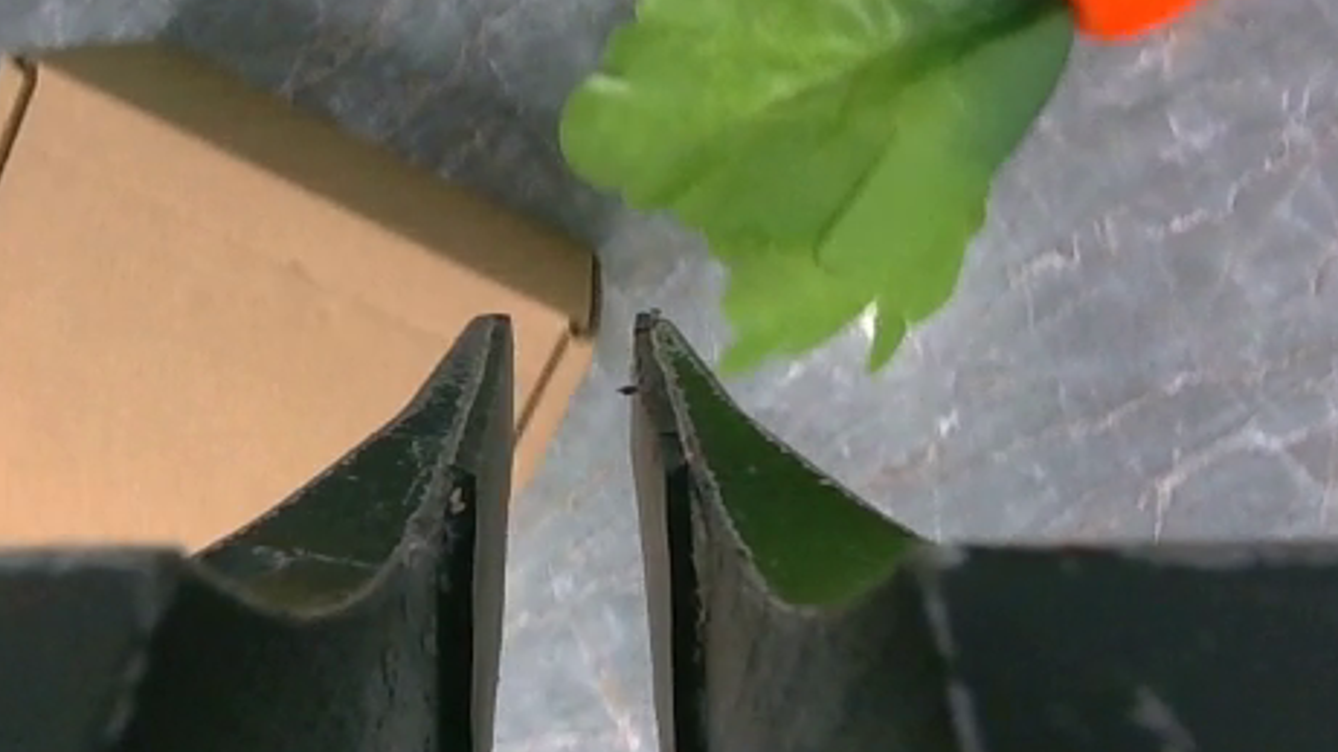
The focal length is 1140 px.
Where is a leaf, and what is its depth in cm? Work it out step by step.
Location: (819, 91)
Opposite edges: (614, 44), (978, 223)
Size in the image = √((978 - 614)² + (223 - 44)²) = 406 px
Actual size ≈ 7.8 cm
Depth = focal length × actual size / size in the image = 1140 × 7.8 / 406 = 21.9 cm
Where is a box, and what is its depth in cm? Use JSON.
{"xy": [190, 288], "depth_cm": 19.9}
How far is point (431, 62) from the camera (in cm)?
24.9
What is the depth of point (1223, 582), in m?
0.03
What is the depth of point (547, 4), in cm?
24.6
